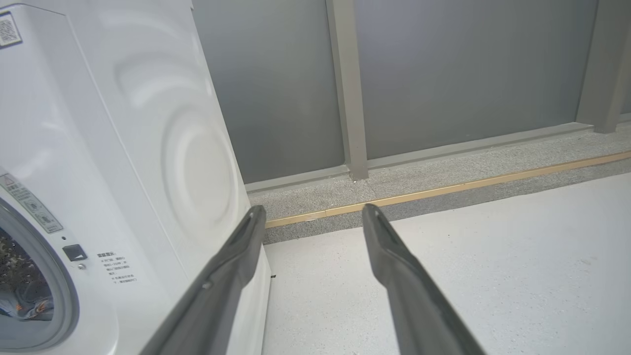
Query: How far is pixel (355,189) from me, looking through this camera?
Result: 120.1 centimeters
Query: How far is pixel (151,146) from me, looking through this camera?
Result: 34.4 centimeters
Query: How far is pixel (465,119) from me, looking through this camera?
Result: 136.8 centimeters
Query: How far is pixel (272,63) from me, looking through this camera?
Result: 114.7 centimeters
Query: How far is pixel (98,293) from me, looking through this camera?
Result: 34.1 centimeters
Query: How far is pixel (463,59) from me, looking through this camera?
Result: 123.4 centimeters
